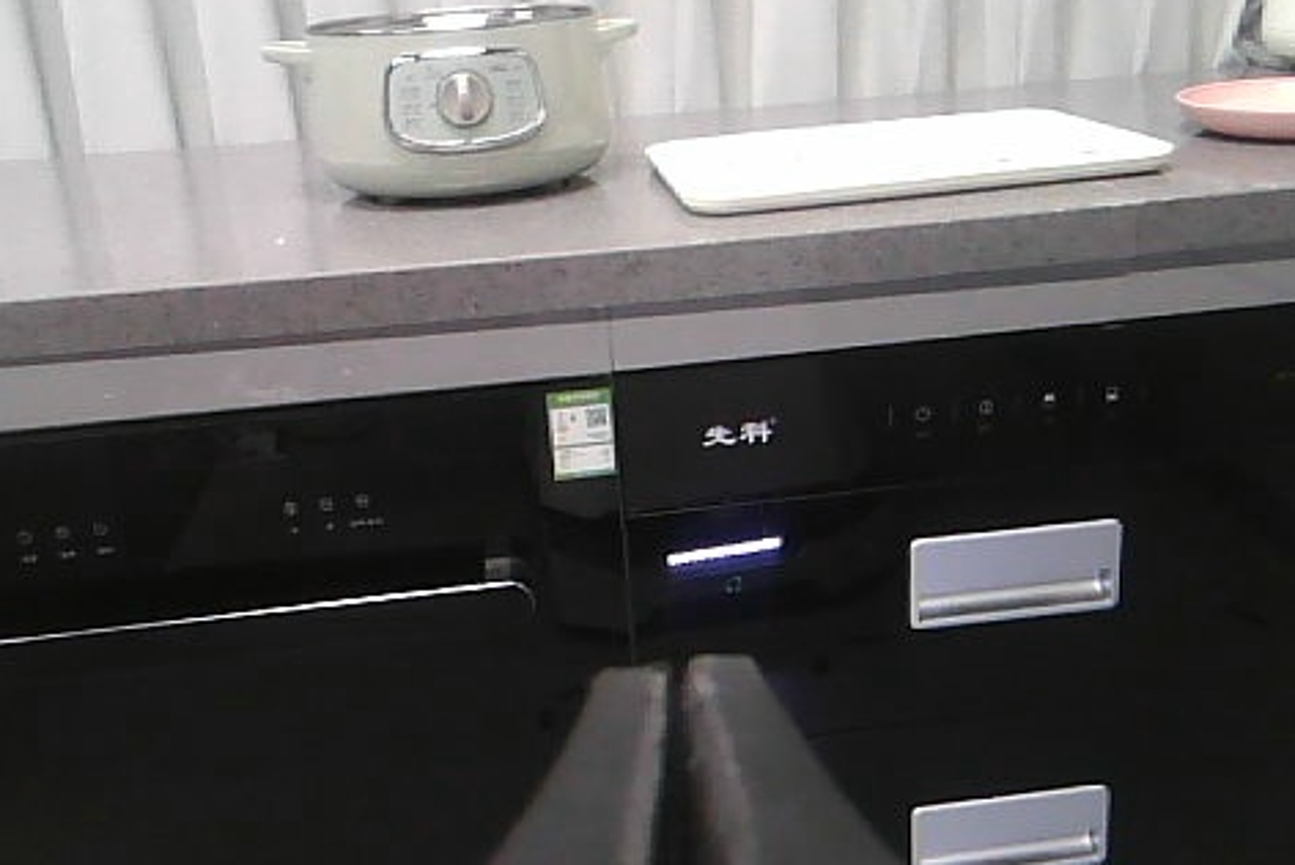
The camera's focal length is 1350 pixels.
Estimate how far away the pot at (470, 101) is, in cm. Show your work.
Real size: about 23.6 cm
Opposite edges: (308, 110), (607, 95)
Size in the image = sqrt((607 - 308)^2 + (110 - 95)^2) = 299 px
Depth = focal length * real size / size in the image = 1350 * 23.6 / 299 = 106.6 cm
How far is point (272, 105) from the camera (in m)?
1.457
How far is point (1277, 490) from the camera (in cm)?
102.8
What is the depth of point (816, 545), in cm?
99.9
